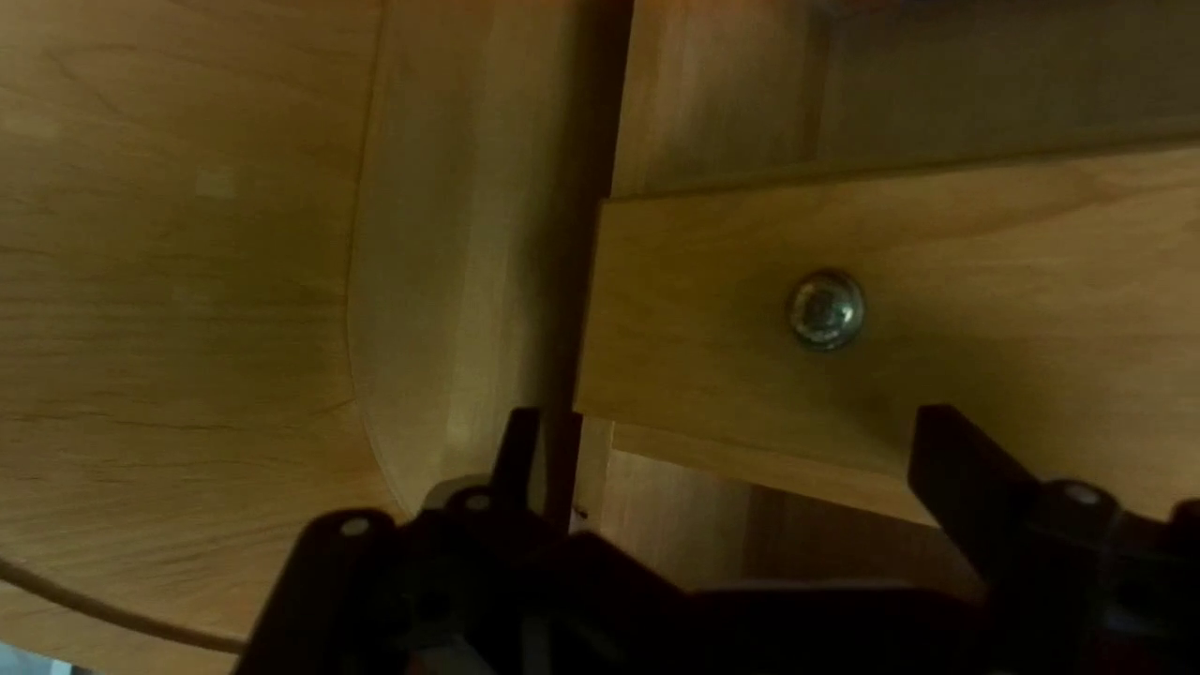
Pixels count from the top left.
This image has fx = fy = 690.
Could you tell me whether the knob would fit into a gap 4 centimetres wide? yes
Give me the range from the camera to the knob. 17.5 centimetres
